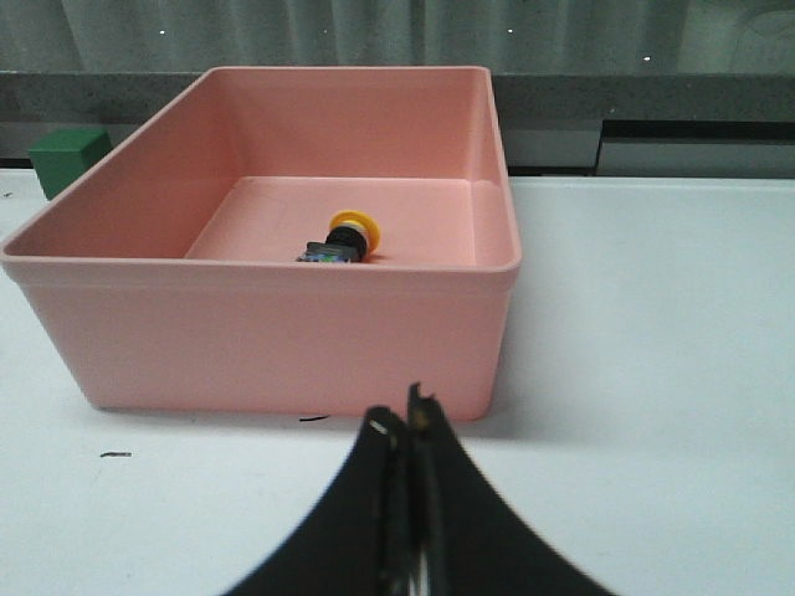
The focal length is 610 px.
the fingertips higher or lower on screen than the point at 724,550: higher
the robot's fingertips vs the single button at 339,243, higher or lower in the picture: lower
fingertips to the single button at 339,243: 31 centimeters
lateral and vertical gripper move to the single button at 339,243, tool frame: 4 centimeters to the left, 5 centimeters down
